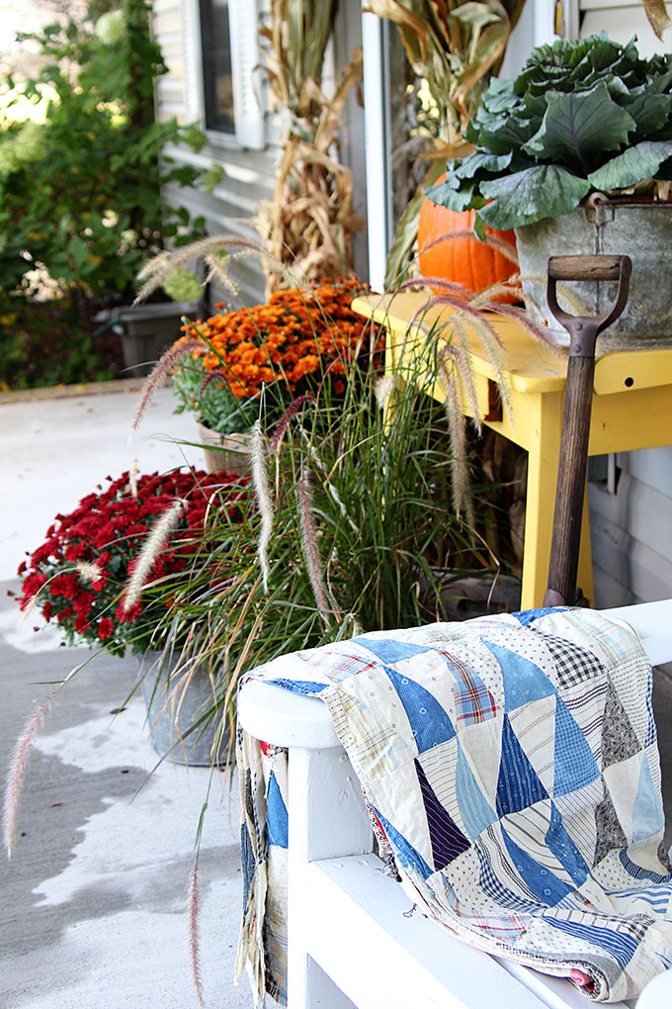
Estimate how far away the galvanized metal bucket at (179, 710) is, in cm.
198.3
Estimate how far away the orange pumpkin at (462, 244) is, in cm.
205.1
